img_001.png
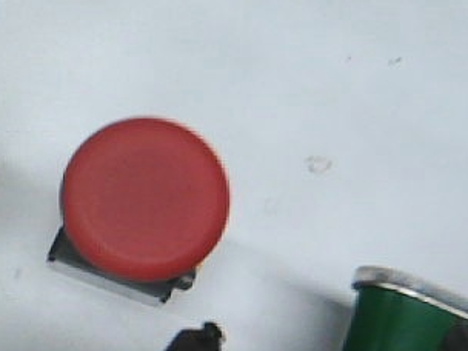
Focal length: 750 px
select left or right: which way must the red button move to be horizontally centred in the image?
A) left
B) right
B
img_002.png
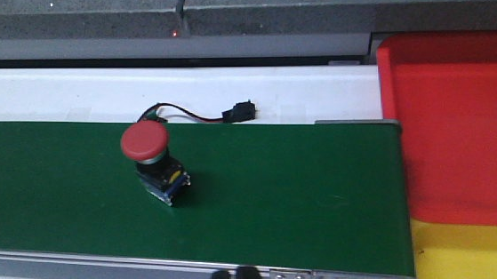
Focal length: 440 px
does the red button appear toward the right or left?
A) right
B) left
B
